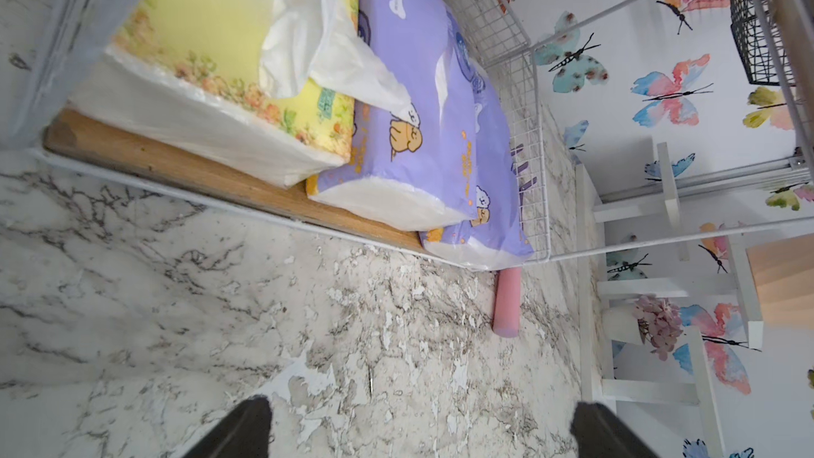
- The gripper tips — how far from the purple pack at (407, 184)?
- Roughly 108 mm.
